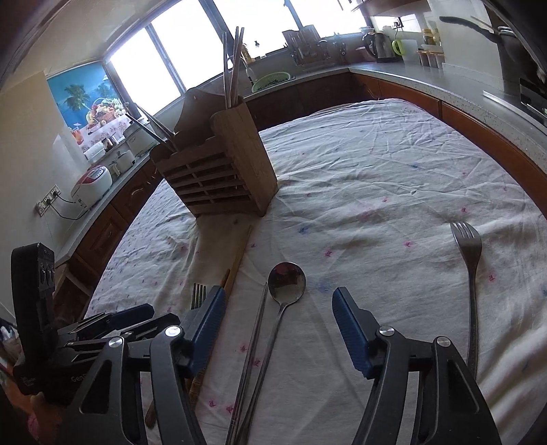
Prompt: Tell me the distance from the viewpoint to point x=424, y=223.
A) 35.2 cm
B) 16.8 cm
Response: B)

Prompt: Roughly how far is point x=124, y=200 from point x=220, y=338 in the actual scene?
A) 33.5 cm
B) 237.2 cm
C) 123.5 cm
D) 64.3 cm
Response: C)

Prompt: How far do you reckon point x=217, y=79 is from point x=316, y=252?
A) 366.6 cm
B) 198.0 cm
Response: B)

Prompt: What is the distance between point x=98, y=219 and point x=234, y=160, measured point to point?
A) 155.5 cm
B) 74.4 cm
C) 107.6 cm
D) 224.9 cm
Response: C)

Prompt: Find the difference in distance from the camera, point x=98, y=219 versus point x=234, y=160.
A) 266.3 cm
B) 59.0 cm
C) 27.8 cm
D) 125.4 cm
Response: B)

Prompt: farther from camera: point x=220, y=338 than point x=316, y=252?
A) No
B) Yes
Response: A)

